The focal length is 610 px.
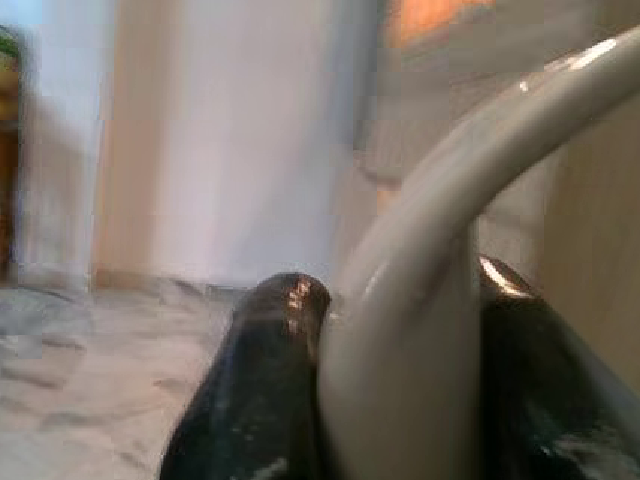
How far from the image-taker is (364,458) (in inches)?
2.52

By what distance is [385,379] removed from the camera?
6.2 cm

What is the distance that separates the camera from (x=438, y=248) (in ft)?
0.202

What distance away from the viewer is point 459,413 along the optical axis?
6.4cm

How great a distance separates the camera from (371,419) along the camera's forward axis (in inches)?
2.48
